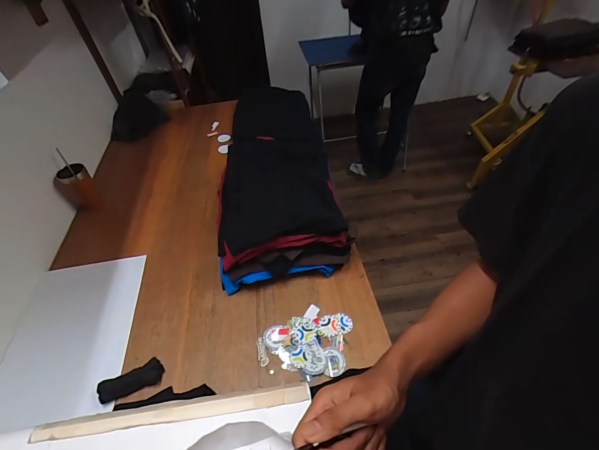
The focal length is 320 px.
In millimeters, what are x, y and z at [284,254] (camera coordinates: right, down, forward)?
(-37, 74, 808)

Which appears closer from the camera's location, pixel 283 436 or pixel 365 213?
pixel 283 436

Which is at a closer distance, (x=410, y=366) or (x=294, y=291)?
(x=410, y=366)

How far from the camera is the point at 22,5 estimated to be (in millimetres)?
986

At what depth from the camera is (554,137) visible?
0.274 metres

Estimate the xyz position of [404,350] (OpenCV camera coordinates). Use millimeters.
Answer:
(123, 147, 369)

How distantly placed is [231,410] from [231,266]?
1.112ft

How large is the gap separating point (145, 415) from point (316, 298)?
0.435m

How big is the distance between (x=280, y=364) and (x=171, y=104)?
1.321 metres

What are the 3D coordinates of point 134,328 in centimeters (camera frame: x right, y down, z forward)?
(-40.5, 25.5, 77.6)

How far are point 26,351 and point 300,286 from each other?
0.728m

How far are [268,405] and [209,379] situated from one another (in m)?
0.246

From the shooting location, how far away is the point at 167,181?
1217 mm

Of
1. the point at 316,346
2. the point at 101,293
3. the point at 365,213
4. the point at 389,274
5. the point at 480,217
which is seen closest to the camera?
the point at 480,217

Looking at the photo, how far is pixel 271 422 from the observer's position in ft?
1.557

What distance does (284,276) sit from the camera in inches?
33.29

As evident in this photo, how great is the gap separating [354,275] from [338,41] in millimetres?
2250

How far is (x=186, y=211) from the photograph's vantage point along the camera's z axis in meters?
1.115

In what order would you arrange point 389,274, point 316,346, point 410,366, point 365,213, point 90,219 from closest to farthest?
point 410,366
point 316,346
point 90,219
point 389,274
point 365,213

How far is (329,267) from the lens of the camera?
2.758 ft

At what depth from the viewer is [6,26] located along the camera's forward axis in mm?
1013

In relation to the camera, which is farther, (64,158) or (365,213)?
(365,213)

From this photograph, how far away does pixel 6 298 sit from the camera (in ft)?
2.686
